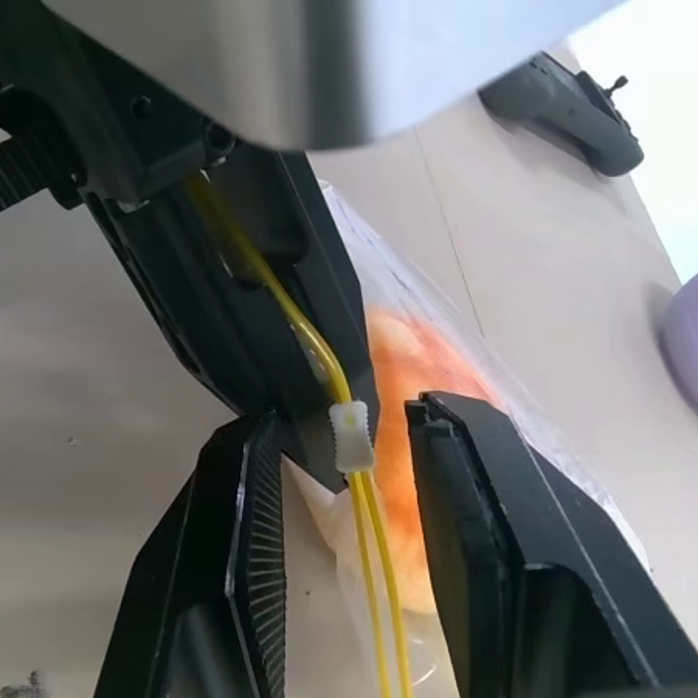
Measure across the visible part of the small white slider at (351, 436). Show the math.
True size ≈ 1.2 cm
Edges: (347, 401), (356, 472)
Size in the image = √((356 - 347)² + (472 - 401)²) = 72 px
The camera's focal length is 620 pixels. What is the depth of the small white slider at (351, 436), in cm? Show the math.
Distance = focal length × true size / size in the image = 620 × 1.2 / 72 = 10.3 cm
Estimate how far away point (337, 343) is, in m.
0.106
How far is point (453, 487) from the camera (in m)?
0.068
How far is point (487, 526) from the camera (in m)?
0.063
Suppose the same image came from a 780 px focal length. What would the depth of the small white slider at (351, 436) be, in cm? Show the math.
Distance = focal length × true size / size in the image = 780 × 1.2 / 72 = 13.0 cm
